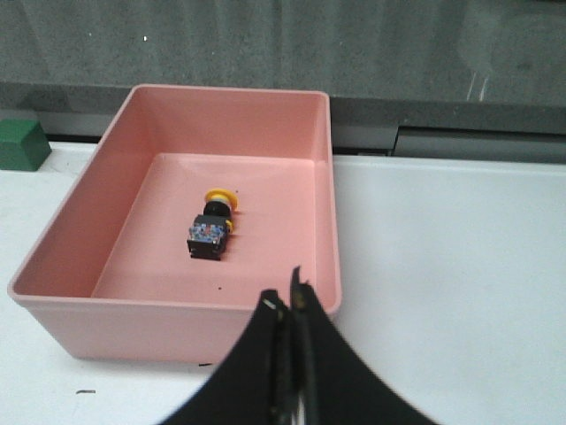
<question>The point at (178, 81) — depth, in cm? Answer in a sentence.</question>
<answer>It's roughly 56.0 cm from the lens.</answer>
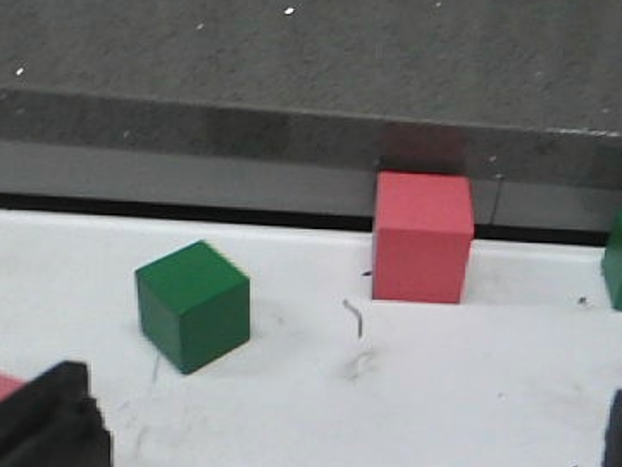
<question>The point at (397, 436) — depth, in cm? Answer in a sentence.</question>
<answer>It's roughly 46.5 cm from the lens.</answer>
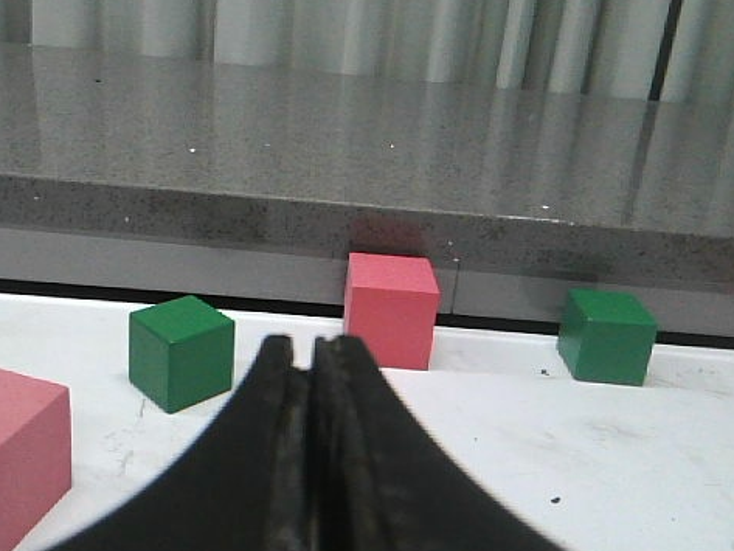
<question>The point at (311, 494) — depth, in cm? Answer in a sentence.</question>
<answer>It's roughly 10.0 cm from the lens.</answer>
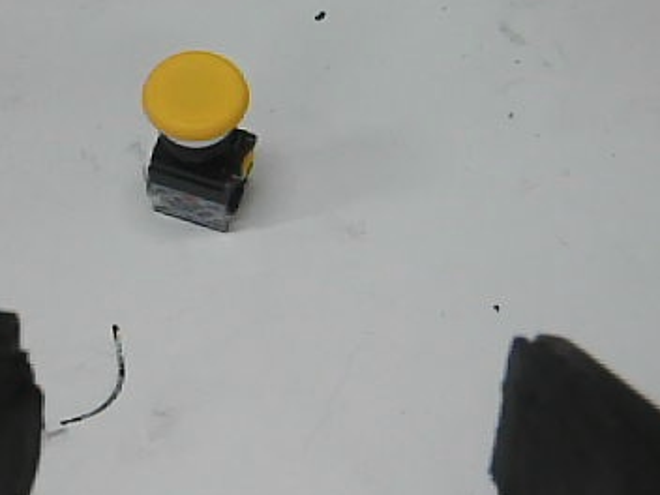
<question>The point at (74, 83) — depth, in cm? Answer in a sentence.</question>
<answer>It's roughly 41.0 cm from the lens.</answer>
